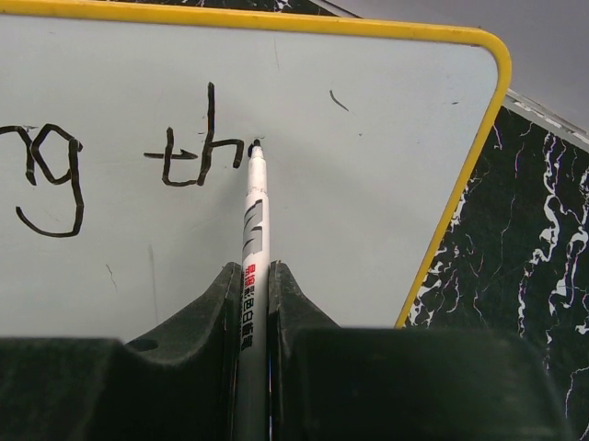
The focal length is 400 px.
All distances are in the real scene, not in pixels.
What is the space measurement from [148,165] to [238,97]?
0.174ft

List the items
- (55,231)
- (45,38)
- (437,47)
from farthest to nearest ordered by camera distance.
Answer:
1. (55,231)
2. (437,47)
3. (45,38)

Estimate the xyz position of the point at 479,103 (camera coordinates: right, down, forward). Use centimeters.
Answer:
(8.6, -5.4, 18.8)

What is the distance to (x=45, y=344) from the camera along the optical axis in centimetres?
3.4

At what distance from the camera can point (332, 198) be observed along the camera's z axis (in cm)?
21.0

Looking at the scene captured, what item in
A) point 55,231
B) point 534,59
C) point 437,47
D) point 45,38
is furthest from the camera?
point 534,59

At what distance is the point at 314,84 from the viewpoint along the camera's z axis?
0.172 m

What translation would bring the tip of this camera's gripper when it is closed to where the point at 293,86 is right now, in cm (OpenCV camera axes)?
(1.4, -7.6, 2.2)

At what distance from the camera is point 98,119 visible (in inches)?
6.50

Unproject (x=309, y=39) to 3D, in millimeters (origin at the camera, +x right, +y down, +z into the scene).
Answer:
(6, -73, 161)

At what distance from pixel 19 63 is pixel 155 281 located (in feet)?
0.417

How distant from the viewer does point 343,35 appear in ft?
0.532

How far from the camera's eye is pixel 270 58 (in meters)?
0.162

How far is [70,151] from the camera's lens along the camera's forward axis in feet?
0.561

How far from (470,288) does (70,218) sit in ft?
1.268

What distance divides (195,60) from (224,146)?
0.131ft

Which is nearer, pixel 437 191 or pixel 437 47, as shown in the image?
pixel 437 47

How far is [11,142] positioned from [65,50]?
0.161 ft

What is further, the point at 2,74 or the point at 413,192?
the point at 413,192

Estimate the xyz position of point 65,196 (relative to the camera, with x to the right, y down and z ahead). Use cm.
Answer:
(-10.8, -1.2, 18.4)

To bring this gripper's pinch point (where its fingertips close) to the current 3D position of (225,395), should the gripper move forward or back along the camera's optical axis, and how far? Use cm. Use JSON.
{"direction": "back", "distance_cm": 5.9}

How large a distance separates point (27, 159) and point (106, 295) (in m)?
0.091

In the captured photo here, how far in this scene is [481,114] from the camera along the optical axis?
19.1 cm

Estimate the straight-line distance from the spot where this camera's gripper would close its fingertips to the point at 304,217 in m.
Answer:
0.072

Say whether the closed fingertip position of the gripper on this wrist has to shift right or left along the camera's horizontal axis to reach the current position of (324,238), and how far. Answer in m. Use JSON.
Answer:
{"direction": "right", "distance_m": 0.031}

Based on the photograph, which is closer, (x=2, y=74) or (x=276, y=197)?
(x=2, y=74)

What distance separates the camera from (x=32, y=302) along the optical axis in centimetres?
22.0
